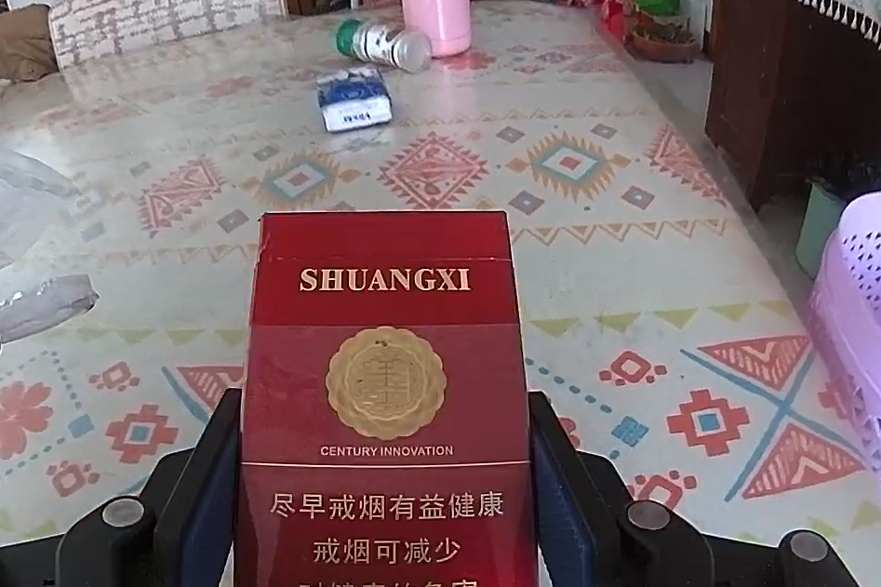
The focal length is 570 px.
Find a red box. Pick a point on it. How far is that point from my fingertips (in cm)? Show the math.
Where the fingertips would meet: pixel (386, 410), depth ≈ 12.9 cm
Red box: pixel (383, 512), depth ≈ 9.3 cm
Forward = object depth - fingertip depth = 9.3 - 12.9 = -3.6 cm
Right of the fingertips ≈ -0.1 cm
Down from the fingertips ≈ 0.9 cm
Distance = sqrt(forward^2 + right^2 + down^2) = sqrt((-3.6)^2 + (-0.1)^2 + 0.9^2) = 3.7 cm
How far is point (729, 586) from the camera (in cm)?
6.0
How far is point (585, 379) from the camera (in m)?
0.229
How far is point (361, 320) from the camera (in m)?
0.111
